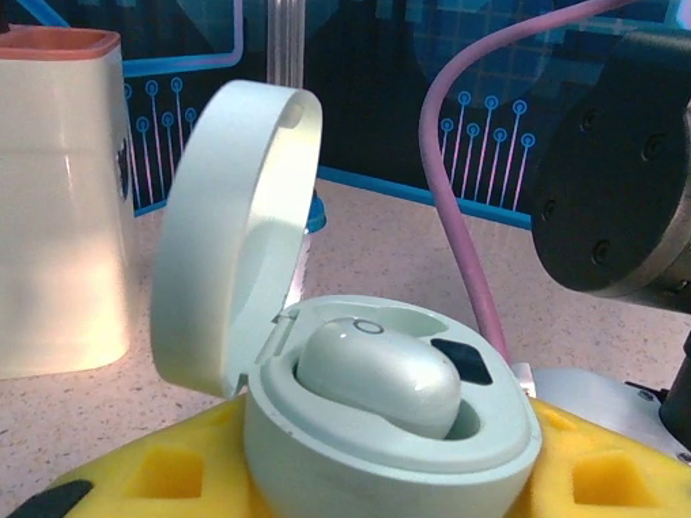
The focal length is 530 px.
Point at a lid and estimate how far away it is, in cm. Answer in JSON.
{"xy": [242, 186], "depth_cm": 6.6}
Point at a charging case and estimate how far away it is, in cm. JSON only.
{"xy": [363, 490], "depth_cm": 5.4}
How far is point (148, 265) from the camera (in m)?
0.482
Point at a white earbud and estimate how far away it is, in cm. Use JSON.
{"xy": [361, 366], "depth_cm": 6.3}
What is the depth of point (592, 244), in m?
0.132
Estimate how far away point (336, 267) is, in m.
0.508
